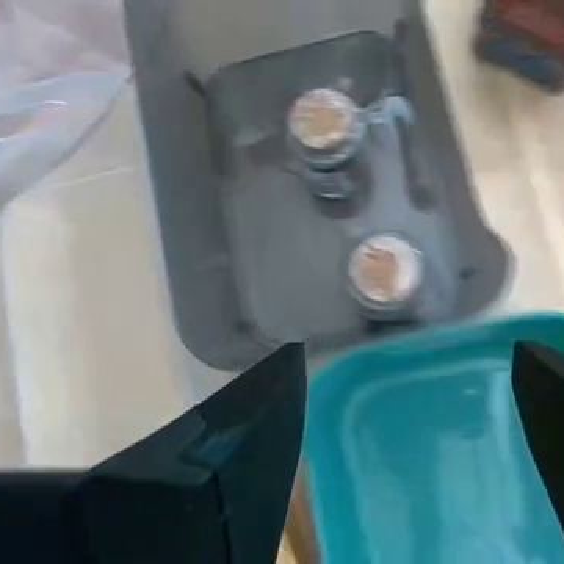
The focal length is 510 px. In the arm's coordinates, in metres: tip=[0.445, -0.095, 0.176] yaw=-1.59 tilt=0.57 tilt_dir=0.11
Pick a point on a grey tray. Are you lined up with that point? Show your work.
Grey tray: pixel (259, 240)
Spot straight below the gripper: (400, 383)
Offset right in the picture ≈ -0.081 m
Offset up in the picture ≈ 0.081 m
Picture right, in the arm's axes = (cos(yaw), sin(yaw)) = (cos(-1.59), sin(-1.59)) = (-0.019, -1.000)
Picture up, in the arm's axes = (-sin(yaw), cos(yaw)) = (1.000, -0.019)
Move = offset right × picture right + offset up × picture up = -0.081 × (-0.019, -1.000) + 0.081 × (1.000, -0.019) = (0.083, 0.079) m
New position = tip + move = (0.445, -0.095) + (0.083, 0.079) = (0.528, -0.016) m
Length of the move = √(0.083² + 0.079²) = 0.115 m
Lined up (within 0.02 m)? 0.115 ≥ 0.02, so no
